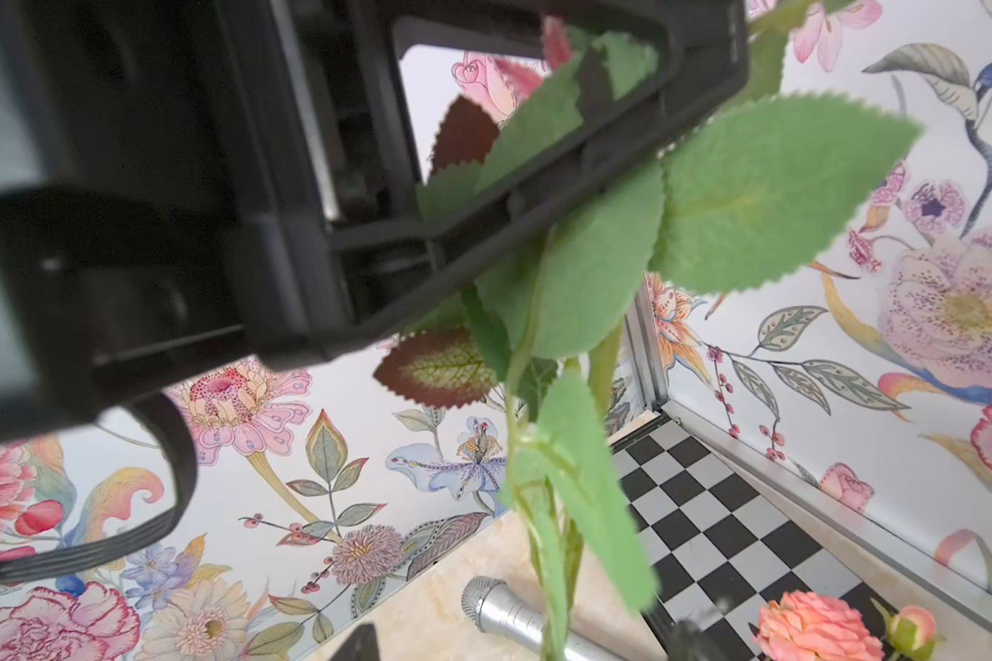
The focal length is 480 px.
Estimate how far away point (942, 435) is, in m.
0.368
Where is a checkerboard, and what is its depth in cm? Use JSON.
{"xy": [726, 548], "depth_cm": 44.7}
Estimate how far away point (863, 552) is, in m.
0.444
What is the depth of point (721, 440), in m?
0.606
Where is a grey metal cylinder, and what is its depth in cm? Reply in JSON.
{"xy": [499, 613], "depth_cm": 46.9}
